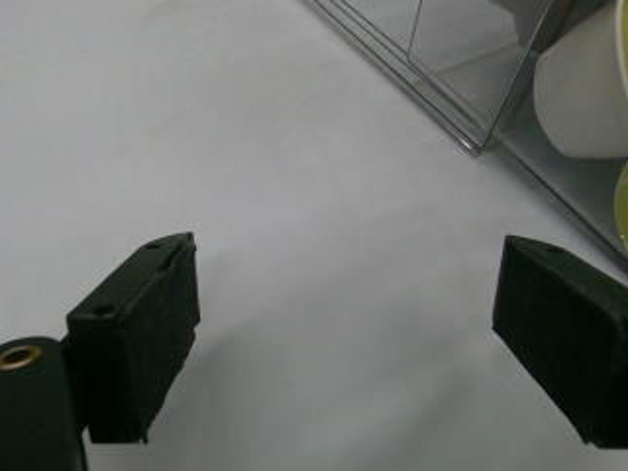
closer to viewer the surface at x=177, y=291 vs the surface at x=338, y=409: the surface at x=177, y=291
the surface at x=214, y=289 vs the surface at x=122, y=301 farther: the surface at x=214, y=289
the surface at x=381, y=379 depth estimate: 6.2in
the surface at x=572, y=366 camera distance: 3.6in
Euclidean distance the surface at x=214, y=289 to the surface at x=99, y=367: 4.1in
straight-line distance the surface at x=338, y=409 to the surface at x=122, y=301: 3.9in
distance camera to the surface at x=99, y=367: 2.9in
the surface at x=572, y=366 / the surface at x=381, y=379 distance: 3.0in
